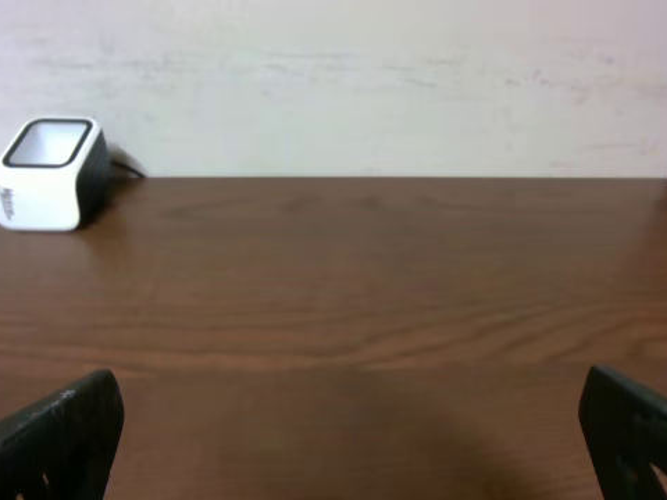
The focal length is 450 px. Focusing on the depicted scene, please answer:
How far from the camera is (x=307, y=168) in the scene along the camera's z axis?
0.583 meters

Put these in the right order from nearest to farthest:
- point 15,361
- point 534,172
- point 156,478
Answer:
point 156,478
point 15,361
point 534,172

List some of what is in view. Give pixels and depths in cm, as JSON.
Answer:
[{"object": "white scanner", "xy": [43, 172], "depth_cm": 42.9}]

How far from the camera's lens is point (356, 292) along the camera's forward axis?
1.249ft

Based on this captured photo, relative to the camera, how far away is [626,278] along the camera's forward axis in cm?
40.2

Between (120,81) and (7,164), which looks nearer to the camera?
(7,164)

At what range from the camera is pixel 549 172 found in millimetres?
597

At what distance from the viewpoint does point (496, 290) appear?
384 mm

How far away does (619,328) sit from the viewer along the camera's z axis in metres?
0.344

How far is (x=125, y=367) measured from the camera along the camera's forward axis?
30.9 cm

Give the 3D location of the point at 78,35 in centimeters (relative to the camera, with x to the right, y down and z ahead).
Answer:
(-27.8, -23.4, 49.4)

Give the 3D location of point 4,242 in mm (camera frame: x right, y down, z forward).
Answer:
(-320, -7, 443)

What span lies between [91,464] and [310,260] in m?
0.340

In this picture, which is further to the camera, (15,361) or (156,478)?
(15,361)

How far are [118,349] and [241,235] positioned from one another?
6.68 inches

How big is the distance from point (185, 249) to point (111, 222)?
0.337 feet

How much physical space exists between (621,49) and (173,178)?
1.861ft

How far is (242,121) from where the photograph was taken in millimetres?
549
